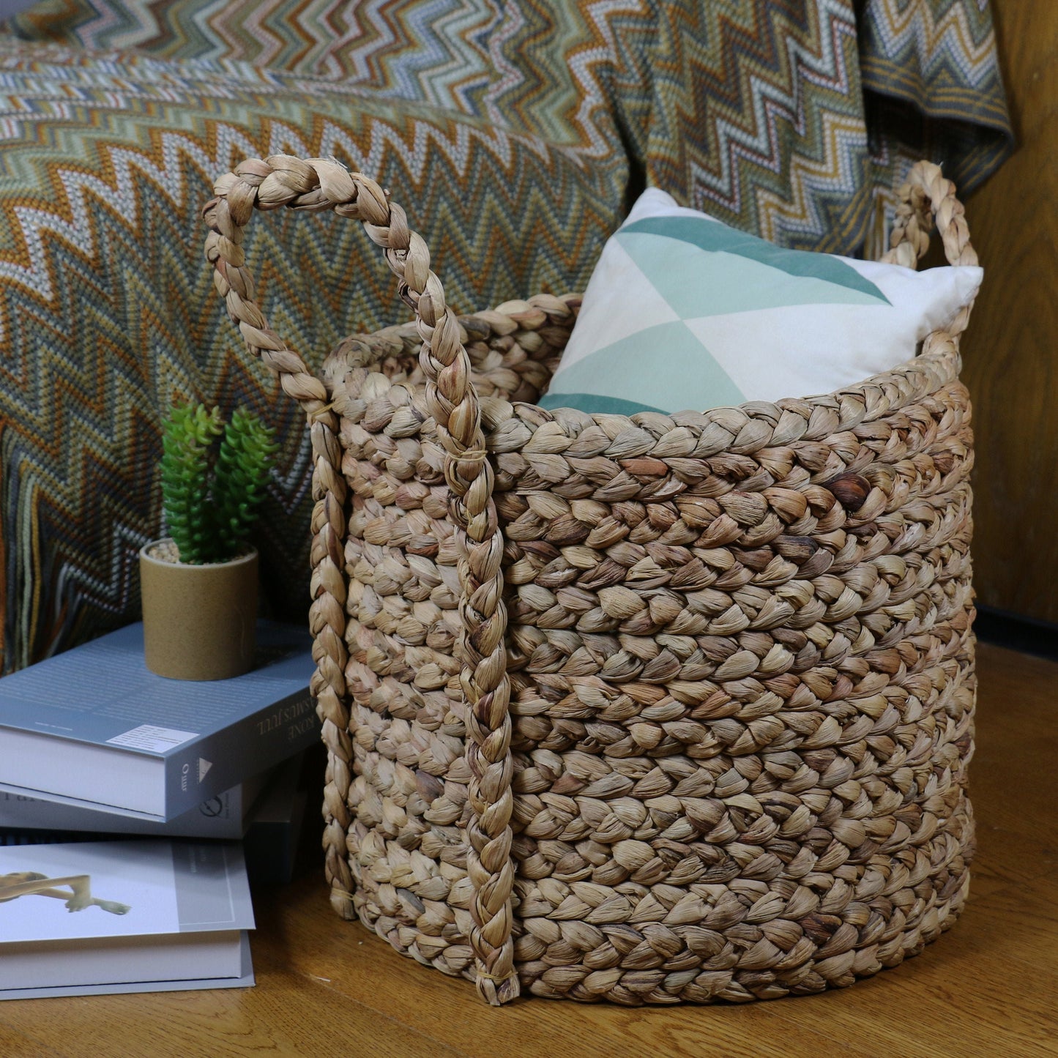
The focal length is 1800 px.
wondering how long the braided rope handle at x=330, y=516 is
[centimetres] Number only.
50.8

How long is the basket rim physically? [centimetres] Number only.
37.8

How far is the basket rim at x=711, y=421 located from the ceramic planter at x=198, y=616? [centimetres] Number only.
39.1

Which of the basket rim and the geometric print cushion is at the front, depth-wise?
basket rim

what is distance of the woven basket at x=630, y=644 to the camera
[centimetres] Number only.
105.9

Could you tell me whether the ceramic planter would fit into a gap 5 centimeters wide?
No

